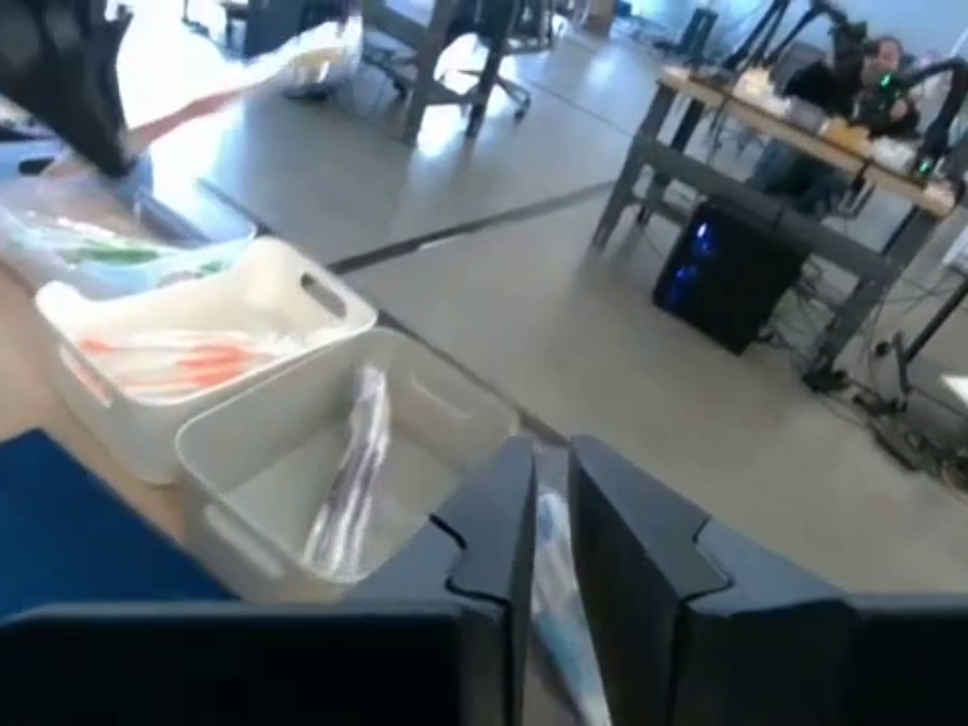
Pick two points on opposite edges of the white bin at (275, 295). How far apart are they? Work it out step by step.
Actual size ≈ 20.6 cm
Edges: (74, 410), (287, 244)
Size in pixels = sqrt((287 - 74)^2 + (410 - 244)^2) = 270 px
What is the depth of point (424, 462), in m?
0.511
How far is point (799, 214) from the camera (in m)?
2.589
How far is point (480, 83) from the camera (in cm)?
364.4
